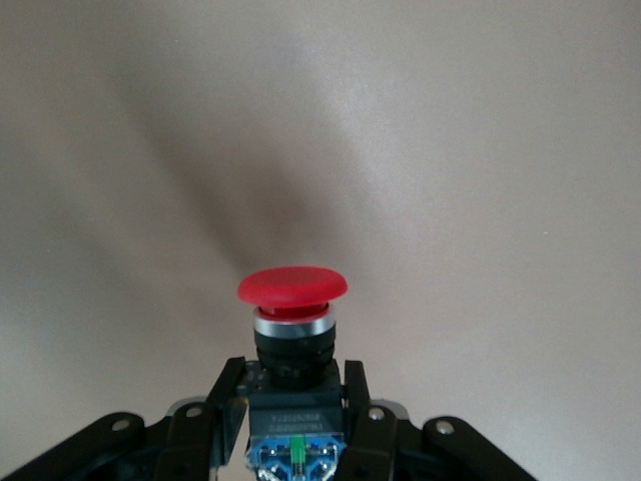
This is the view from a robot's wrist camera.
Can you tell if point (450, 184) is more than 6 inches away from the camera? Yes.
Can you tell if point (484, 177) is more than 5 inches away from the camera? Yes.
Can you tell if point (483, 291) is more than 5 inches away from the camera? Yes.
Can you tell if point (173, 124) is more than 20 inches away from the camera? No.
Can you tell if point (542, 269) is more than 21 inches away from the camera? No.
